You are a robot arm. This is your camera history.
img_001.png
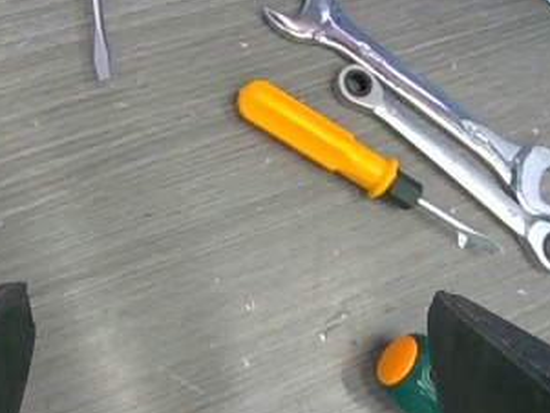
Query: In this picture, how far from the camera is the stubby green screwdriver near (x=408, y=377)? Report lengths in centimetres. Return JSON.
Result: {"result_cm": 27.7}
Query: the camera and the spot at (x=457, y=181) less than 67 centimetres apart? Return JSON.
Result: {"result": true}
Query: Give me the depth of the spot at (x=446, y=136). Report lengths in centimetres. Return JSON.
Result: {"result_cm": 33.8}
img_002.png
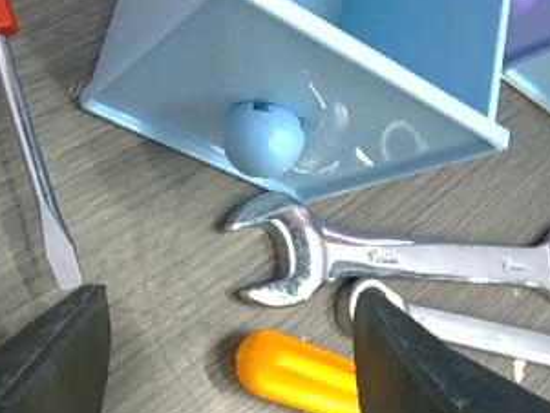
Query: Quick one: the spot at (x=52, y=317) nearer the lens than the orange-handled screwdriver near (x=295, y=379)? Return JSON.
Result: {"result": true}
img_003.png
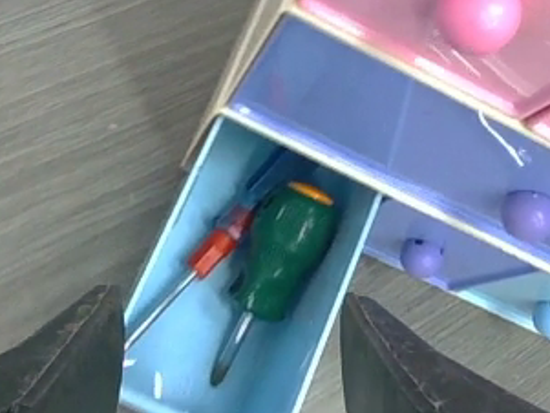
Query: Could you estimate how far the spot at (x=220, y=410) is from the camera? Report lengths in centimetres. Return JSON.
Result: {"result_cm": 32.0}
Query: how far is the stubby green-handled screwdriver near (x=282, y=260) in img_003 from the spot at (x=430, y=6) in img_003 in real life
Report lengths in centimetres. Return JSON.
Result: {"result_cm": 15.0}
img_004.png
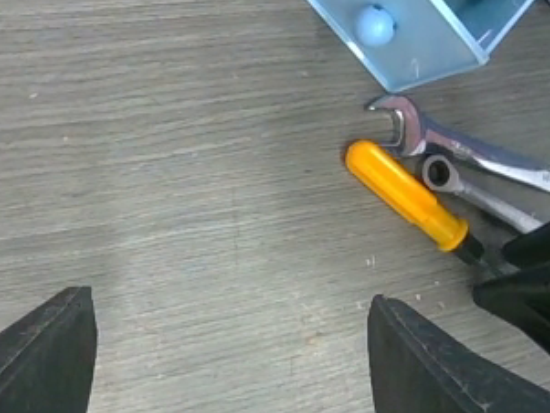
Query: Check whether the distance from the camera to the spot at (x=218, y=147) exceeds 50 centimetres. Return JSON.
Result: {"result": false}
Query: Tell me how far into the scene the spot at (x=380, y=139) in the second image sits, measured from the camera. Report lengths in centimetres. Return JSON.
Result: {"result_cm": 16.9}
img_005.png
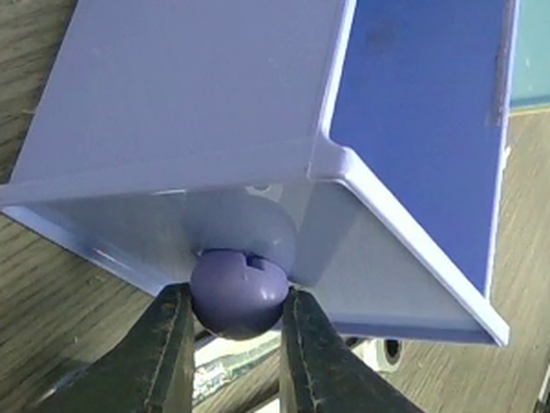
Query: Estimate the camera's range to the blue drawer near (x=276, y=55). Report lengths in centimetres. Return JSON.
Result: {"result_cm": 10.6}
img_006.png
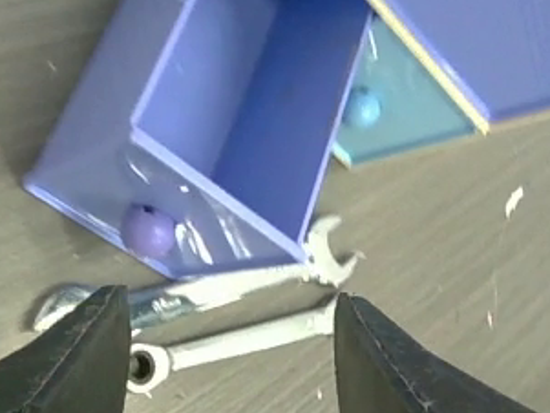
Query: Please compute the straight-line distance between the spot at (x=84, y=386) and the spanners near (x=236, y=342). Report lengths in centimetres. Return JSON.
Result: {"result_cm": 20.5}
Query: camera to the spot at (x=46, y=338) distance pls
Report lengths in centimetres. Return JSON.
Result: {"result_cm": 10.9}
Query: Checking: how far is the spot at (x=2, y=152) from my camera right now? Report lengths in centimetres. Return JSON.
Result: {"result_cm": 25.0}
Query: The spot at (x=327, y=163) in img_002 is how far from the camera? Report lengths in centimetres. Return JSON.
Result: {"result_cm": 18.6}
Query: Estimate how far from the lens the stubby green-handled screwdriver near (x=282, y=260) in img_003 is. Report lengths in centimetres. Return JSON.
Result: {"result_cm": 30.5}
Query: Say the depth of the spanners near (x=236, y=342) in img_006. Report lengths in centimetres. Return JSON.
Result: {"result_cm": 30.6}
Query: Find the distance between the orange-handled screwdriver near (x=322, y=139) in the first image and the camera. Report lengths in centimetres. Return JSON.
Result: {"result_cm": 30.2}
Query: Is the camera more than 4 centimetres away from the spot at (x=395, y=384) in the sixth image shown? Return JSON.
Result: {"result": true}
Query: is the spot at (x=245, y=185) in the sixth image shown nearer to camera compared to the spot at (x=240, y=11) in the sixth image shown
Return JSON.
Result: {"result": true}
